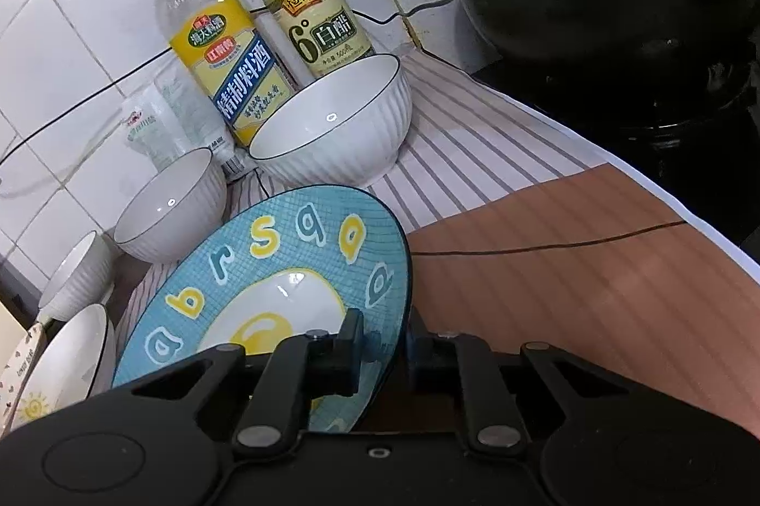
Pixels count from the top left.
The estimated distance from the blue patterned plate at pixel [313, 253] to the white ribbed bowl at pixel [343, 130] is 7.0 cm.
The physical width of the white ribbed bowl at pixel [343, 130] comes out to 10.0 cm.
